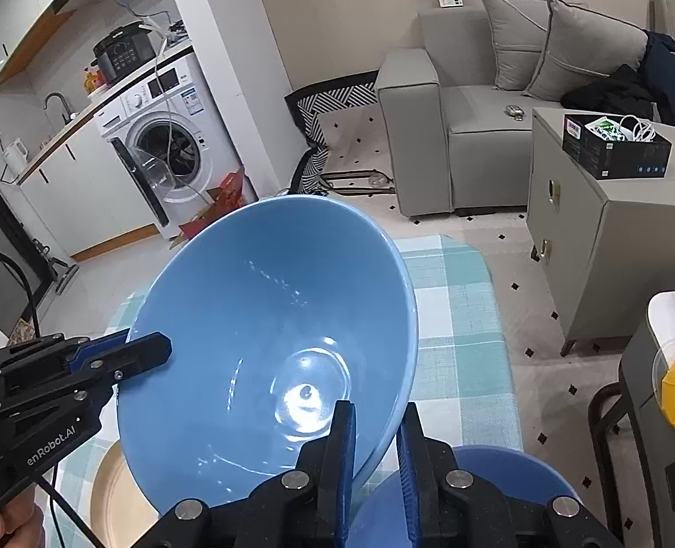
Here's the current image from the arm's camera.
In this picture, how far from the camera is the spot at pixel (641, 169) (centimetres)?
40.5 centimetres

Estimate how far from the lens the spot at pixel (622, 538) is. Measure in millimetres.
365 millimetres

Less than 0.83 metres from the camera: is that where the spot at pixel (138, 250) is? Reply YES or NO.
NO

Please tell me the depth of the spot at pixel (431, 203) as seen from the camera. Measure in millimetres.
1185 millimetres

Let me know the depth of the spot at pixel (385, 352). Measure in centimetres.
15.3 centimetres

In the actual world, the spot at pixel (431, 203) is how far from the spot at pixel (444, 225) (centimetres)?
9.4 centimetres

